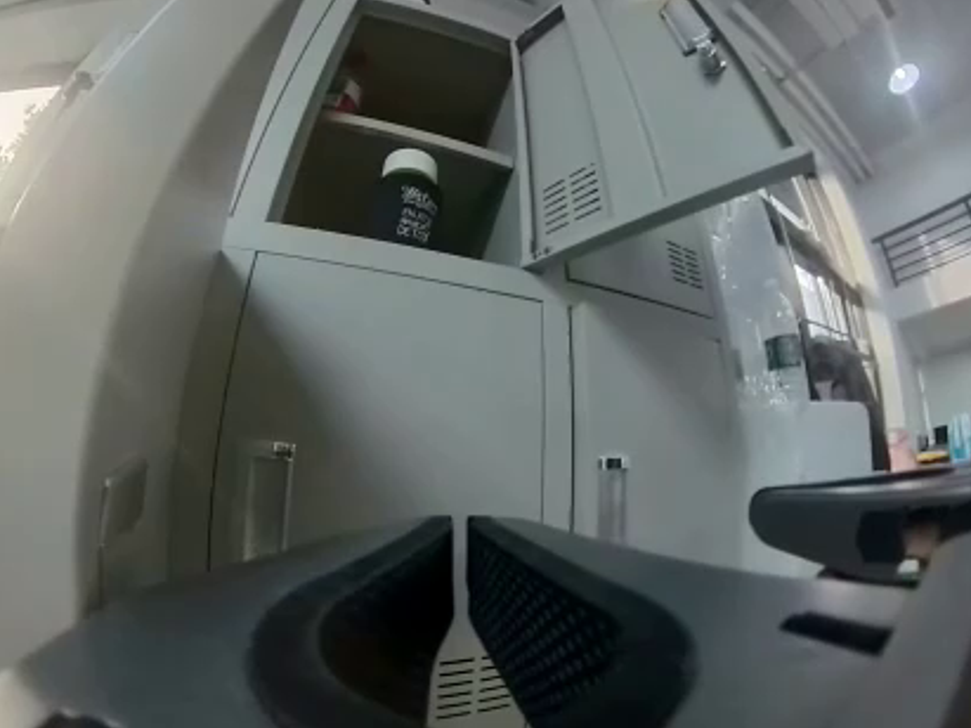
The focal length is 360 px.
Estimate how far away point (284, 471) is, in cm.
23.2
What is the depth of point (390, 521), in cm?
24.5
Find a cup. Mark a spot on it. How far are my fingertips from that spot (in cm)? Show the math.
Where the fingertips would meet: pixel (477, 501), depth ≈ 11.0 cm
Cup: pixel (409, 197), depth ≈ 35.5 cm
Ahead = object depth − fingertip depth = 35.5 − 11.0 = 24.5 cm
Right of the fingertips ≈ -5.3 cm
Down from the fingertips ≈ -19.9 cm
Total distance = √(ahead² + right² + down²) = √(24.5² + (-5.3)² + (-19.9)²) = 32.0 cm
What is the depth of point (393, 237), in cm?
33.5
